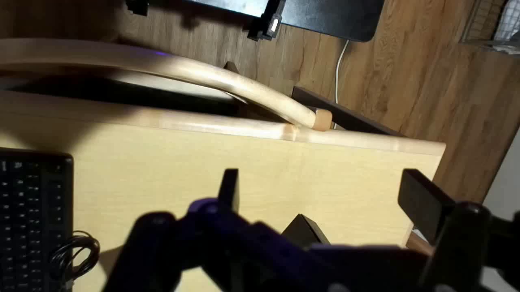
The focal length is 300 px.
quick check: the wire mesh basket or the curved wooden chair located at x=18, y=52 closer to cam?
curved wooden chair
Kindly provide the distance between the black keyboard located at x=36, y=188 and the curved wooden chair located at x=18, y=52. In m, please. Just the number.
0.212
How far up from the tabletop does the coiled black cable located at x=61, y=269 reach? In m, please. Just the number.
0.038
